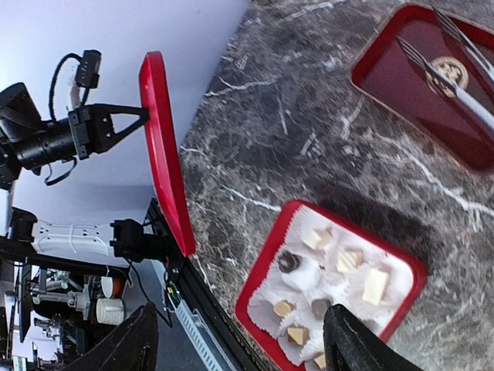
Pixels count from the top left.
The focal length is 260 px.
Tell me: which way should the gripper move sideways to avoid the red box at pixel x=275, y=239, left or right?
left

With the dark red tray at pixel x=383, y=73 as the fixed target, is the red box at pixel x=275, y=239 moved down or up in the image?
up

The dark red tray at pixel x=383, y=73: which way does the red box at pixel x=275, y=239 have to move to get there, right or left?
right

